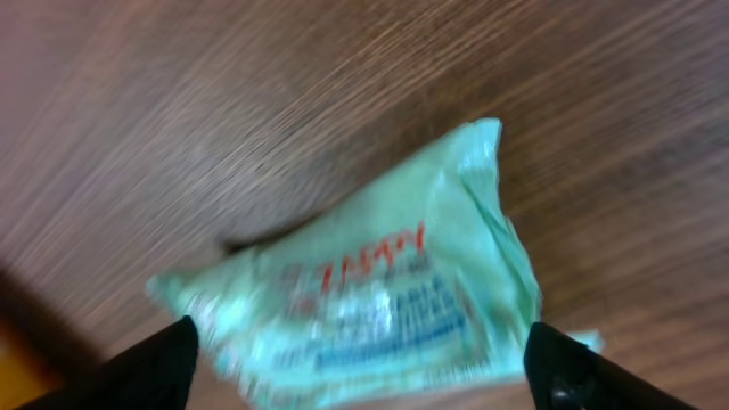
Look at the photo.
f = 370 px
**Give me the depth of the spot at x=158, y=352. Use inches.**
3.0 inches

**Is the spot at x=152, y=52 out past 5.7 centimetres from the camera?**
yep

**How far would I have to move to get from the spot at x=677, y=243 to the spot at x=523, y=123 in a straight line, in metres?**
0.056 metres

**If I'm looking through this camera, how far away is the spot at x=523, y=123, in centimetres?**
10.7 centimetres

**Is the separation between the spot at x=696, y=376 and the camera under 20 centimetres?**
yep

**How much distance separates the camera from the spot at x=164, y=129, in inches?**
5.6 inches

